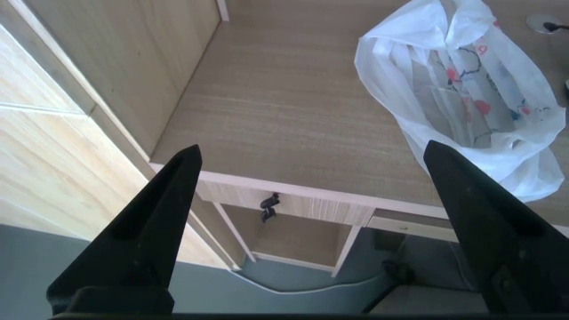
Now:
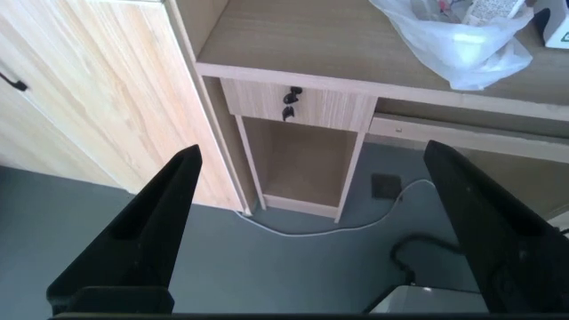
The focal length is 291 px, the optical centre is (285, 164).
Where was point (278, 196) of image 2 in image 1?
[268, 254]
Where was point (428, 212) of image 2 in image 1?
[433, 264]
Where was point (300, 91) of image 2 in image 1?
[281, 192]
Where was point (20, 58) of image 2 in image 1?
out of view
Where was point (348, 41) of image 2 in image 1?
[340, 131]
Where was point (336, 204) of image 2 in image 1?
[333, 265]
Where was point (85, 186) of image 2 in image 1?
[59, 236]
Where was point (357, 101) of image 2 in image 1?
[352, 207]
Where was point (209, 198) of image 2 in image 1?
[191, 259]
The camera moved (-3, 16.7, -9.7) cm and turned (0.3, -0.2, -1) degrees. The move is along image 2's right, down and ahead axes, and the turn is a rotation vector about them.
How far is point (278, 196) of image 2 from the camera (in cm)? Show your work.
Same point in image 1: (268, 254)
Lens distortion: small
With the camera's turn undone = (268, 254) rotated by (-0.3, 0.2, 1) degrees = (267, 255)
Parallax in y = 255 − 196 = 59 px
Pixels from centre = 255 − 164 = 91 px
Depth = (focal length × move down − pixels from centre × move ahead) / parallax = (291 × 16.7 − 91 × (-9.7)) / 59 = (4859.7 − (-882.7)) / 59 = 5742.4 / 59 = 97.3 cm
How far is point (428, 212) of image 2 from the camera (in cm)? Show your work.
Same point in image 1: (433, 264)
Lens distortion: small
With the camera's turn undone = (433, 264) rotated by (-0.3, 0.2, 1) degrees = (433, 268)
Parallax in y = 268 − 212 = 56 px
Pixels from centre = 268 − 164 = 104 px
Depth = (focal length × move down − pixels from centre × move ahead) / parallax = (291 × 16.7 − 104 × (-9.7)) / 56 = (4859.7 − (-1008.8)) / 56 = 5868.5 / 56 = 104.8 cm
